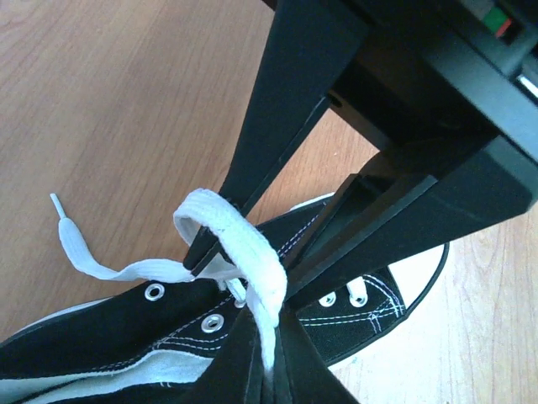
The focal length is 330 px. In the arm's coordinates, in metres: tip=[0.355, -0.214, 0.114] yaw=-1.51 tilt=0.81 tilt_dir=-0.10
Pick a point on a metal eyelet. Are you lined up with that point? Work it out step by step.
Metal eyelet: pixel (213, 321)
Where the gripper would land if lowered vertically: (268, 322)
Gap right in the picture ≈ -0.015 m
Gap up in the picture ≈ 0.001 m
Picture right, in the arm's axes = (cos(yaw), sin(yaw)) = (cos(-1.51), sin(-1.51)) = (0.061, -0.998)
Picture up, in the arm's axes = (-sin(yaw), cos(yaw)) = (0.998, 0.061)
Move = gap right · picture right + gap up · picture up = -0.015 · (0.061, -0.998) + 0.001 · (0.998, 0.061) = (0.000, 0.015) m
Goal = tip + move = (0.355, -0.214) + (0.000, 0.015) = (0.355, -0.199) m
Distance to move = √(0.000² + 0.015²) = 0.015 m
Lined up (within 0.02 m)? 0.015 < 0.02, so yes
